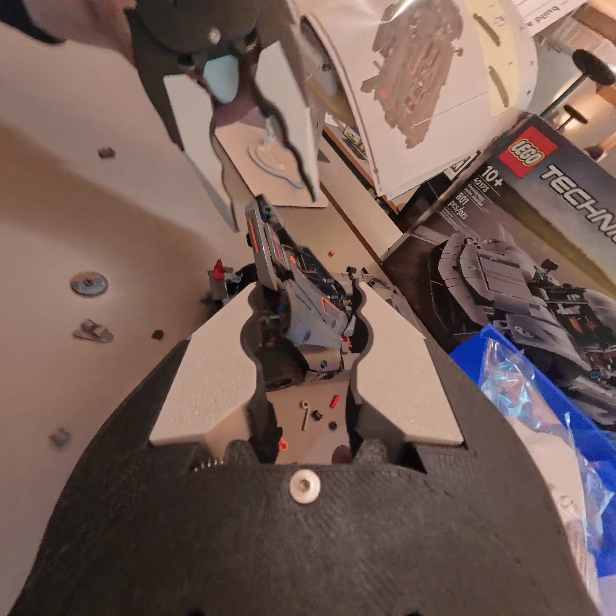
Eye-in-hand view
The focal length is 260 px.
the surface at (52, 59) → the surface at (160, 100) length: 367mm
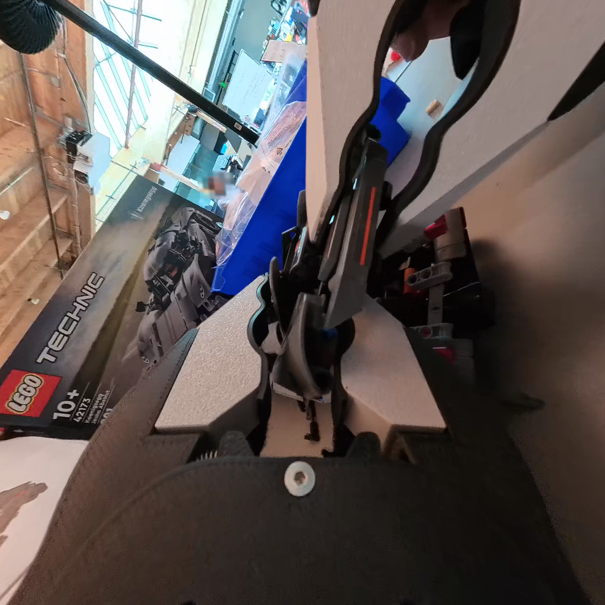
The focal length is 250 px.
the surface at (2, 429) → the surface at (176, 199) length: 374mm
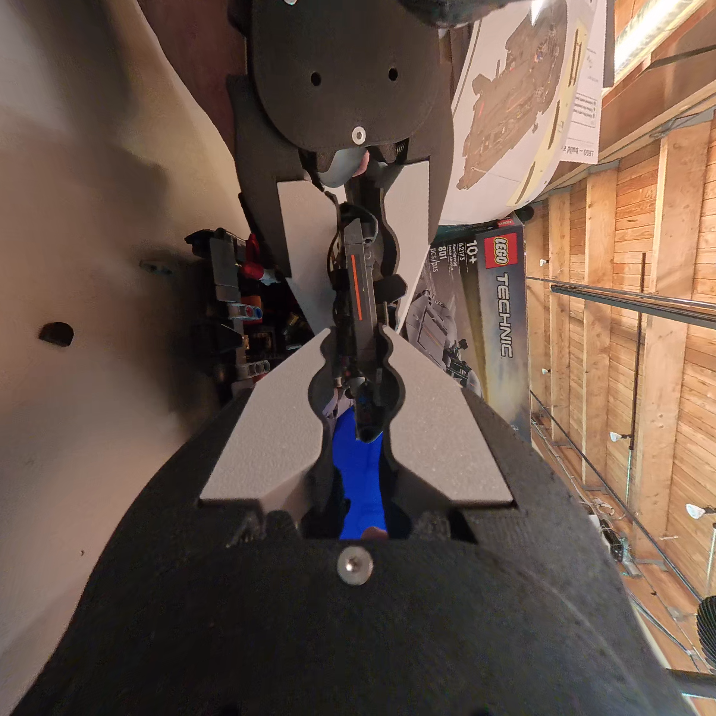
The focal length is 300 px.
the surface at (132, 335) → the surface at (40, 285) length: 36mm
